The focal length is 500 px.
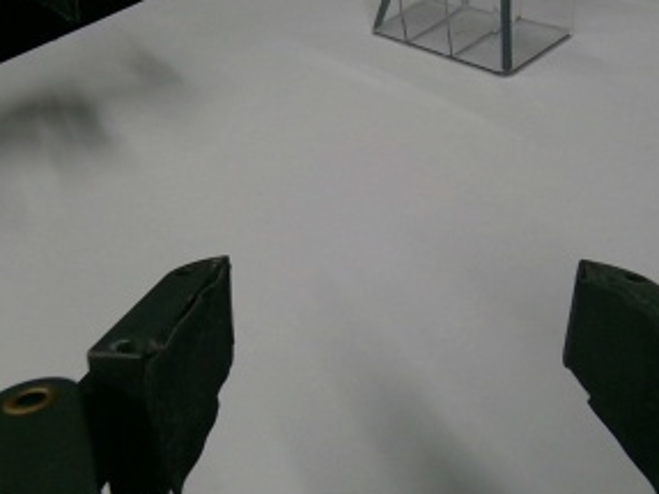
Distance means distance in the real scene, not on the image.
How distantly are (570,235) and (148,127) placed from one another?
279 mm

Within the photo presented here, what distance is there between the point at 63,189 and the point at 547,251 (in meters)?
0.283

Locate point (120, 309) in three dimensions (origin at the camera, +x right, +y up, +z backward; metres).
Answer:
(-0.093, -0.028, -0.227)

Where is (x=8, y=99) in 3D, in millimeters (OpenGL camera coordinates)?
(-282, 129, -449)

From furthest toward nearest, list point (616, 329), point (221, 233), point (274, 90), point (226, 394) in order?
point (274, 90), point (221, 233), point (226, 394), point (616, 329)

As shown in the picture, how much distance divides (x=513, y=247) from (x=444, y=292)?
3.3cm

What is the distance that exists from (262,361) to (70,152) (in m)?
0.251

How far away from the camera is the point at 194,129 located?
0.326 meters

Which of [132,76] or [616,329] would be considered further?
[132,76]

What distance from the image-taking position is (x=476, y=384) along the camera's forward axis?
0.155 meters

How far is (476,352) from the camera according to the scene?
16.3 centimetres

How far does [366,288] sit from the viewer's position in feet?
0.640

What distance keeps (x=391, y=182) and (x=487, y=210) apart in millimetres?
49

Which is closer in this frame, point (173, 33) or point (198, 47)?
point (198, 47)

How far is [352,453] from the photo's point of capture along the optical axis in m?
0.151

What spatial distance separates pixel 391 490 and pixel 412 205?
4.72 inches

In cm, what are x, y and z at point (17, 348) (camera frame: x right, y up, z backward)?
(-13.9, -4.5, -22.8)

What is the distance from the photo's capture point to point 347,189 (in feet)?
0.788

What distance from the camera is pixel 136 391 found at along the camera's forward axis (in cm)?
6.6

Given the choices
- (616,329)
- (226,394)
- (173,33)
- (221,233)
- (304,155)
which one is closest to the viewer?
(616,329)

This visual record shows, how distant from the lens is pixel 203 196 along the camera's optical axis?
0.885ft

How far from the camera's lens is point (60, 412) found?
62 millimetres

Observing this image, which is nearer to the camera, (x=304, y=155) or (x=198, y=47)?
(x=304, y=155)
